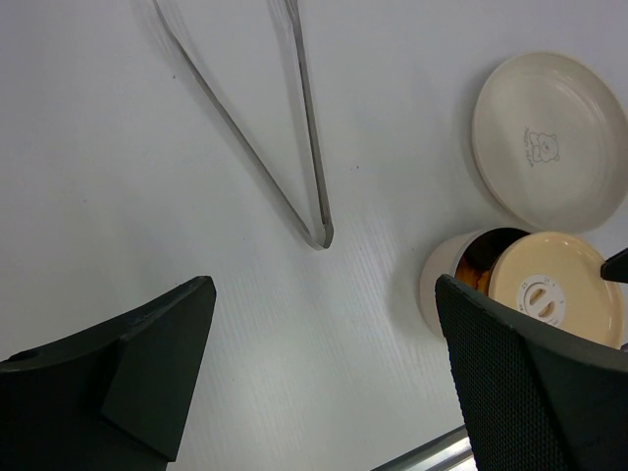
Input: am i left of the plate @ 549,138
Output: Yes.
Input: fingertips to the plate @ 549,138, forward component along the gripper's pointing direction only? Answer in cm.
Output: 27.5 centimetres.
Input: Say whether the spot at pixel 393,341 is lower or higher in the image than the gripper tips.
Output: Lower.
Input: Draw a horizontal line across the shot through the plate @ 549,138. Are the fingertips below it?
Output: Yes.
